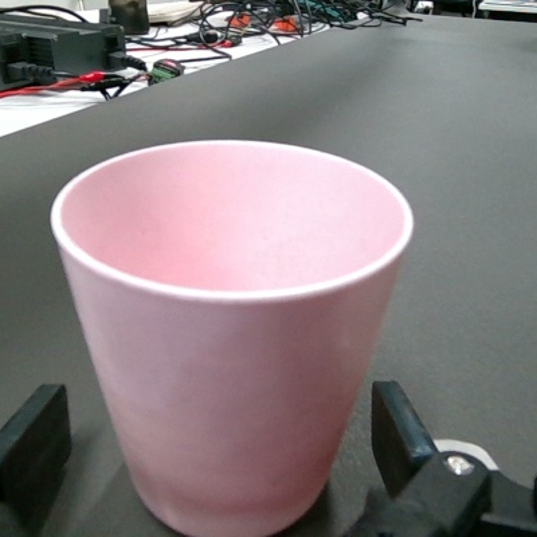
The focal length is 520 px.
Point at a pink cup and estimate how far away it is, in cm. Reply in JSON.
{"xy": [231, 265], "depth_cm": 15.3}
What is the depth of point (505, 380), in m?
0.183
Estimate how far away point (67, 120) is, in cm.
45.4
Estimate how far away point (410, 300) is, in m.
0.225
